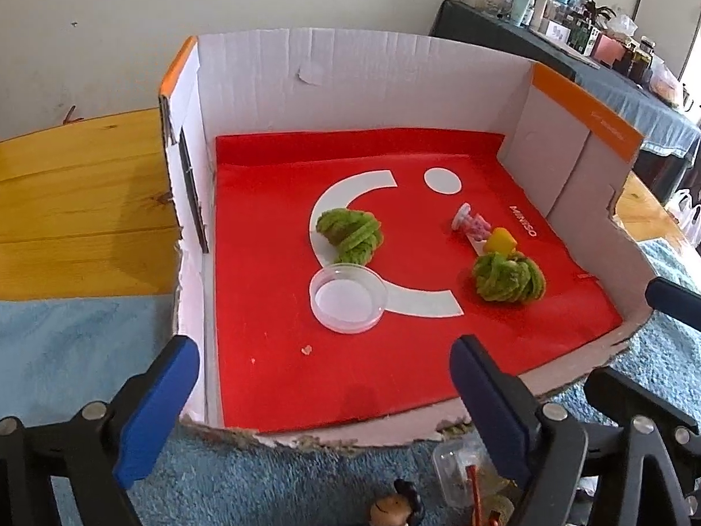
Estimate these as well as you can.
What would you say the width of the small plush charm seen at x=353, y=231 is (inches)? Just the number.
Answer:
1.5
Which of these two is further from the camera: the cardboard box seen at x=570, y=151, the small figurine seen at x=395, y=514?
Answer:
cardboard box
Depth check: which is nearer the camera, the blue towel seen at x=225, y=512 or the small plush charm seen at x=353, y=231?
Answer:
blue towel
